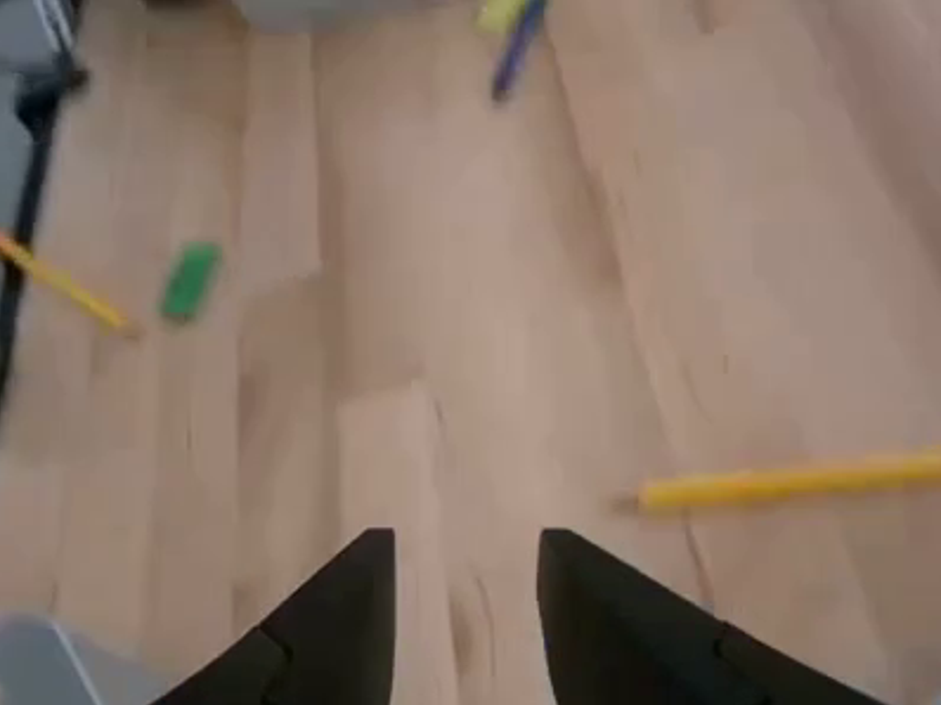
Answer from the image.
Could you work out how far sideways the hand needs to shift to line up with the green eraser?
left 12.9 cm
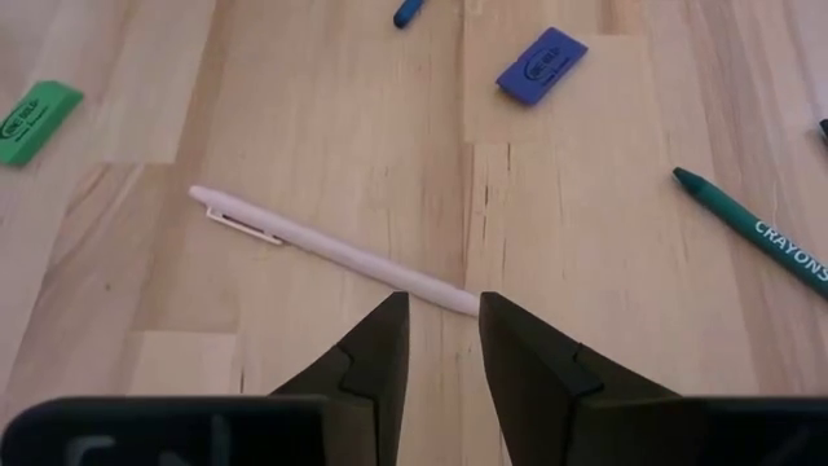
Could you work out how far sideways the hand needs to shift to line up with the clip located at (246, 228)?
left 8.5 cm
